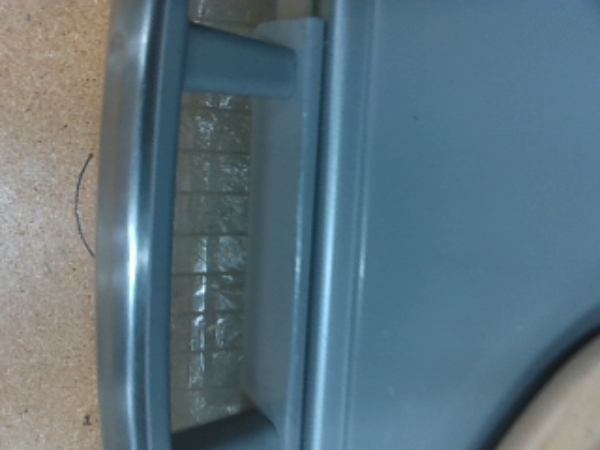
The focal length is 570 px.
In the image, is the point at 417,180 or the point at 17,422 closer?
the point at 417,180

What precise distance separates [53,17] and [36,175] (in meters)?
0.092

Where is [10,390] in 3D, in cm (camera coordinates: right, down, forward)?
(-18.6, 10.5, 36.0)

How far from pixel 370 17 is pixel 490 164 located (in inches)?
2.12

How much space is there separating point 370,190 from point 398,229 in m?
0.014

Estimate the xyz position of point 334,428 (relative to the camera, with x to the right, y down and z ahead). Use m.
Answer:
(0.007, 0.058, 0.162)

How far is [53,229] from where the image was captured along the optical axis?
0.353 m

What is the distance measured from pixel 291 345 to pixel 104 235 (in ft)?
0.199

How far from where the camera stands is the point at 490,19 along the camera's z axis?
15.7 centimetres

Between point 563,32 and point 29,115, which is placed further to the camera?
point 29,115

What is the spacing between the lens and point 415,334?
6.46 inches

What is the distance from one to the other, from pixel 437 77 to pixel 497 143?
2.7cm

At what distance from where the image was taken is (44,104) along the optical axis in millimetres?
339

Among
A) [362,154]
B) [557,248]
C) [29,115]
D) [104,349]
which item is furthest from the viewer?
[29,115]

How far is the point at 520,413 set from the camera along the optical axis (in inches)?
7.07

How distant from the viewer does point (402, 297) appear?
0.528 feet

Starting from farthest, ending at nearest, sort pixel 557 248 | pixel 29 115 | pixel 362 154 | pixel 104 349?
1. pixel 29 115
2. pixel 557 248
3. pixel 362 154
4. pixel 104 349

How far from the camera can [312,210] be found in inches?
6.04

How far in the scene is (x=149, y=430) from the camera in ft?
0.421

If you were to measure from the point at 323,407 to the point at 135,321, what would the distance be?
0.063 metres

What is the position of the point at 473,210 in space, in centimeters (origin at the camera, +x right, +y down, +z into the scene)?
(4.7, -0.3, 16.5)

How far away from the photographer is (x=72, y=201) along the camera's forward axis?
0.355 m
